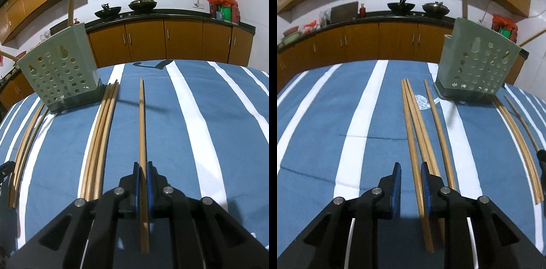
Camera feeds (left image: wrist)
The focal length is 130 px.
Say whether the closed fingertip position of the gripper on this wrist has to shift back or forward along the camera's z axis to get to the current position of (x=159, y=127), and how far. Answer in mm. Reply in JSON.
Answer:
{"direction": "forward", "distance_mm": 33}

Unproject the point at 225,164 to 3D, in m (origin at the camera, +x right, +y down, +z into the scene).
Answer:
(0.102, 0.035, 0.114)

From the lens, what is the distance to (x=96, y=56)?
1.169 metres

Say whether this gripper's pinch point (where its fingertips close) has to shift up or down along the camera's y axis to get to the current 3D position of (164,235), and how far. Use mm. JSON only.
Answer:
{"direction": "down", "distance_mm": 56}

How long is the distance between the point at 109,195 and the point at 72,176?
95 millimetres

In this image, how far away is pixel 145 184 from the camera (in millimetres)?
115

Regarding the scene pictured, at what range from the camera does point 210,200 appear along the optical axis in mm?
58

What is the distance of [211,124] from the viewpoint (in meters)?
0.151

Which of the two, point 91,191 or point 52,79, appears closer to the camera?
point 91,191

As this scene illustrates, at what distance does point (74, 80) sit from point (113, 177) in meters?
0.168

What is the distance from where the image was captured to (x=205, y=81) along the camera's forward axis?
0.702 ft

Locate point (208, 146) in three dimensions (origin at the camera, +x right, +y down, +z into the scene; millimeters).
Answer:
(88, 14, 133)

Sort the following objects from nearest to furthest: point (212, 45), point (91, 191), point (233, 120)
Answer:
point (91, 191), point (233, 120), point (212, 45)

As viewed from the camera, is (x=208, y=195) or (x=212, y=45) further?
(x=212, y=45)

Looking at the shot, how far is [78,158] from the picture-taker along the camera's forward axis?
0.507 ft

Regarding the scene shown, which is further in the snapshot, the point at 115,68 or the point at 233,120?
the point at 115,68

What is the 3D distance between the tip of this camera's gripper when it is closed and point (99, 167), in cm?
5.1

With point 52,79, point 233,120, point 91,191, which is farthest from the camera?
point 52,79

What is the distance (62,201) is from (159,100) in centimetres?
19.9

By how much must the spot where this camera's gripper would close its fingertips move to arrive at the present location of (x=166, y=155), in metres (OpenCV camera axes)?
(0.026, -0.014, 0.008)

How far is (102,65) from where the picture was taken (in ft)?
4.125

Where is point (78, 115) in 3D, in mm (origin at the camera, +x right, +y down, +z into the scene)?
(-100, -35, 209)

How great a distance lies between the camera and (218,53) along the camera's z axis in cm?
99.2

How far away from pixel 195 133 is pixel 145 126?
0.217 feet

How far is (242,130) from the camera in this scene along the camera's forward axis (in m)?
0.134

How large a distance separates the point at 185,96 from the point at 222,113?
0.068 meters

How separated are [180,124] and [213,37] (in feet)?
4.801
